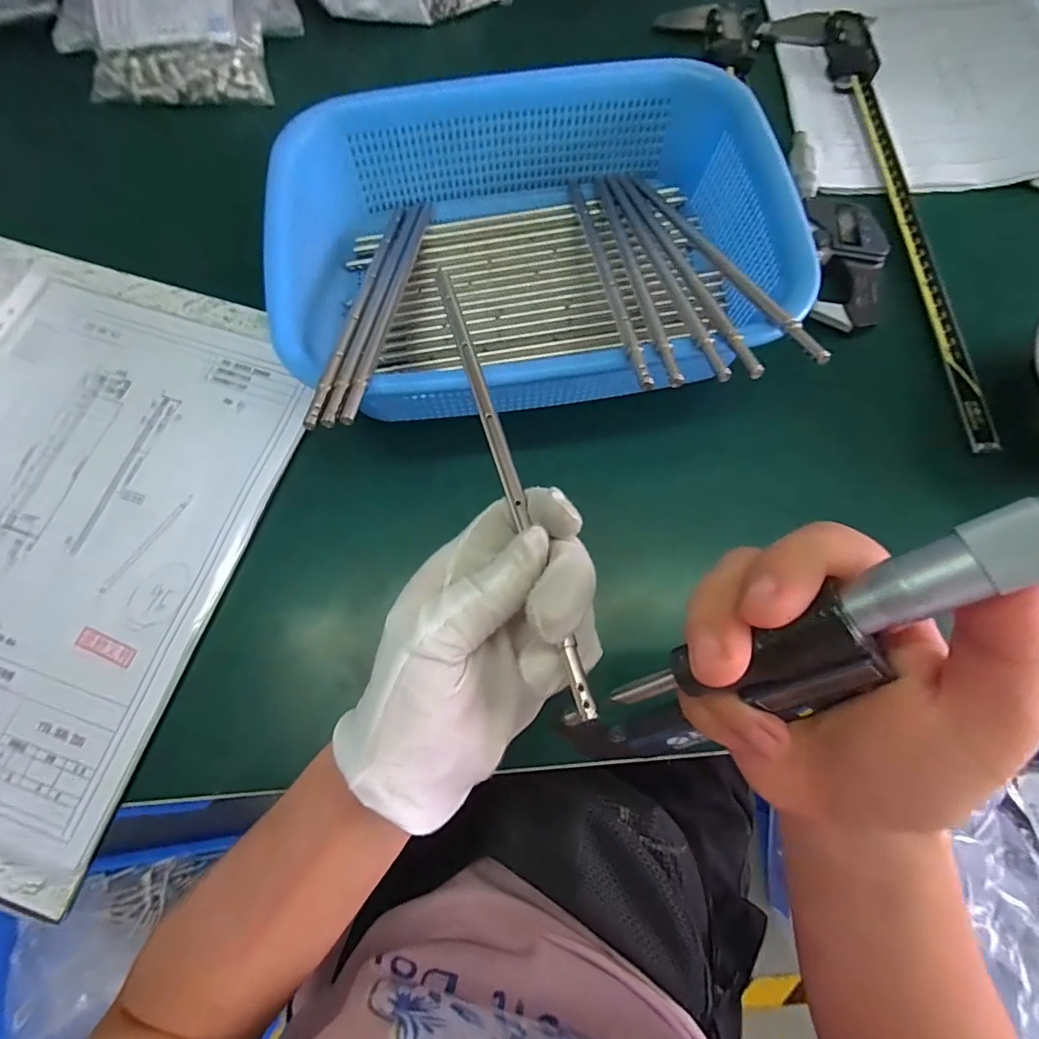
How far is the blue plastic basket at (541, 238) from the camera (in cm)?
31.4
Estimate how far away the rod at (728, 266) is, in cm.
29.6
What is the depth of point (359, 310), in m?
0.297
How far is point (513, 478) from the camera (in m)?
0.221
